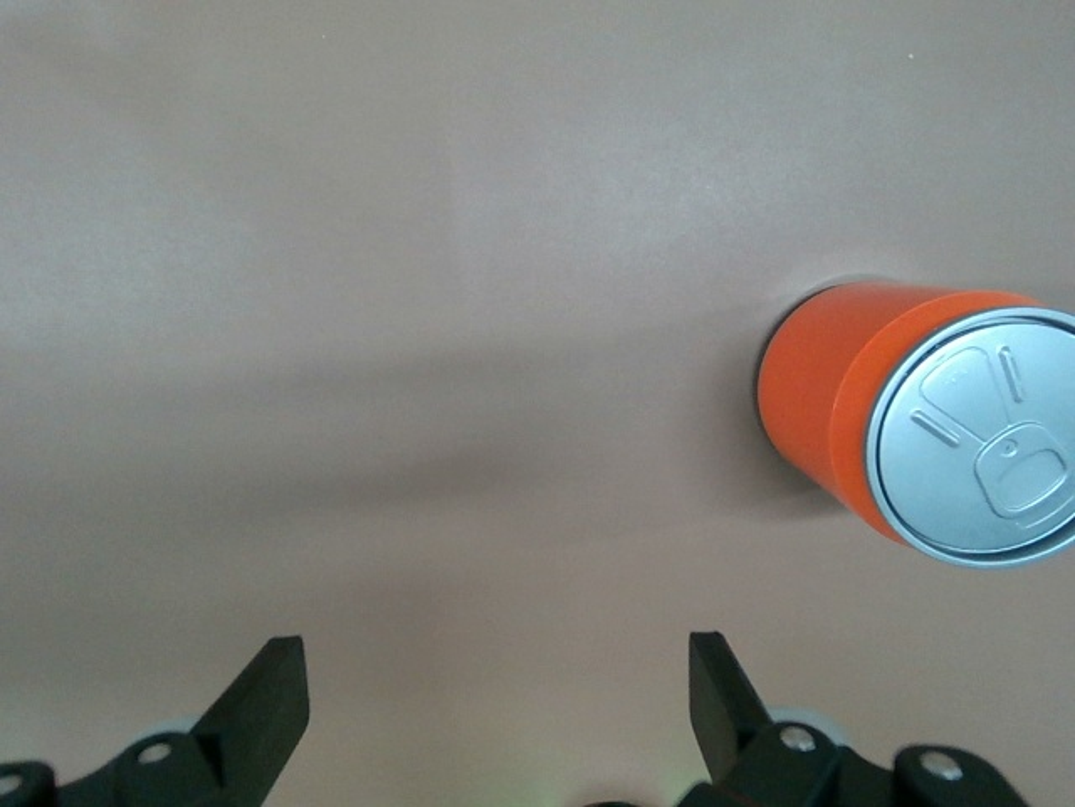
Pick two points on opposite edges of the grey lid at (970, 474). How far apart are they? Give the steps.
Actual span ≈ 15.9 cm
Edges: (970, 316), (970, 564)
Apparent span = 564 − 316 = 248 px
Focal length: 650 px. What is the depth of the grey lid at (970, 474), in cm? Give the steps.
Depth = focal length × actual span / apparent span = 650 × 15.9 / 248 = 41.7 cm
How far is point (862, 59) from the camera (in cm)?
53.0
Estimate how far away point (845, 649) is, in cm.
64.8
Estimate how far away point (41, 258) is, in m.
0.591
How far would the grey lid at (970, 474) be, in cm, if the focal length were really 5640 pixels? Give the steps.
Depth = focal length × actual span / apparent span = 5640 × 15.9 / 248 = 361.6 cm
